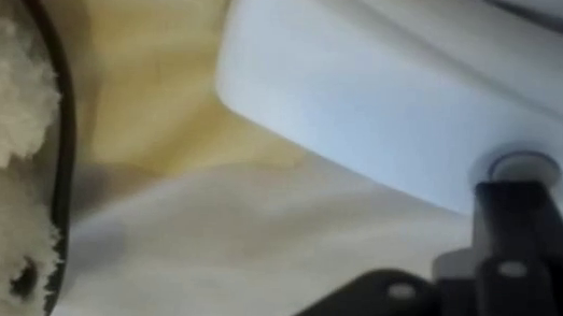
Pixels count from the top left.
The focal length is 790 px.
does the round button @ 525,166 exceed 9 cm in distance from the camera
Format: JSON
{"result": true}
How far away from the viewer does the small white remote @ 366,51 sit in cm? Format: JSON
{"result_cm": 14.7}
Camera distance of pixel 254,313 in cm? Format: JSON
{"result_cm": 23.8}
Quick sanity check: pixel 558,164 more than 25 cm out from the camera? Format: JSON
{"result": false}
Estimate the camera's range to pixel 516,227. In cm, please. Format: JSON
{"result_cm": 14.1}
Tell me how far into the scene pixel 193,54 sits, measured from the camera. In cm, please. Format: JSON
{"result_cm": 17.3}
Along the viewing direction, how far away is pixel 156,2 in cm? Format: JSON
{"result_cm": 16.2}
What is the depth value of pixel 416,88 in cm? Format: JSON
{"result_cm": 14.9}
